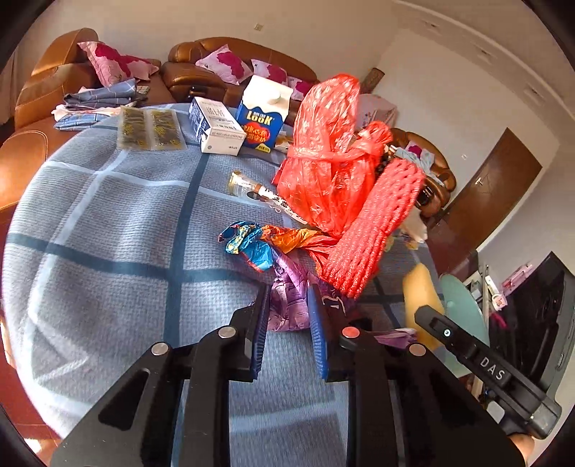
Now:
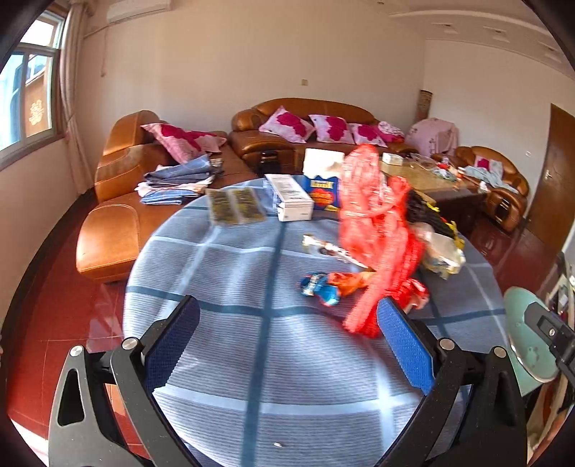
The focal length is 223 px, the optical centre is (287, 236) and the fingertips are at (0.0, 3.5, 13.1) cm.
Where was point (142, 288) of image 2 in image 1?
[21, 236]
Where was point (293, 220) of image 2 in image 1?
[217, 152]
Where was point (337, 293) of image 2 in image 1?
[271, 253]
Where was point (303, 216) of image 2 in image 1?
[230, 150]
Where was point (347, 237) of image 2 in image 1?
[292, 183]
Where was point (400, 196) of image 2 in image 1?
[377, 145]
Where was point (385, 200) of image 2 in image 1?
[357, 146]
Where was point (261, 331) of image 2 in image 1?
[168, 304]
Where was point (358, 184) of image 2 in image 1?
[325, 119]
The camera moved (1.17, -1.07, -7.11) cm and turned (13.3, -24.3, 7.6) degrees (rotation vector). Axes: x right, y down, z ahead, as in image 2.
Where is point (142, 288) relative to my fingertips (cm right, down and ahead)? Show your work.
Match in image 1: (21, 236)
Lens distortion: too large to triangulate
Depth by eye ≈ 22.1 cm
Right of the camera ≈ -17.5 cm
Down from the camera ≈ 6.3 cm
Offset = (right, down, depth) - fingertips = (-17.5, 6.3, 22.1) - (0.0, 3.5, 13.1) = (-17.5, 2.8, 9.0) cm
Between the fingers? no
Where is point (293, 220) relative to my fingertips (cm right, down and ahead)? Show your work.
Match in image 1: (217, 152)
Lens distortion: too large to triangulate
Depth by eye ≈ 37.8 cm
Right of the camera = (x - centre x) · depth / focal length = (293 - 287) · 37.8 / 223 = 1.0 cm
Down from the camera = (y - centre y) · depth / focal length = (220 - 236) · 37.8 / 223 = -2.7 cm
Offset = (right, down, depth) - fingertips = (1.0, -2.7, 37.8) - (0.0, 3.5, 13.1) = (1.0, -6.2, 24.7) cm
Between the fingers? no
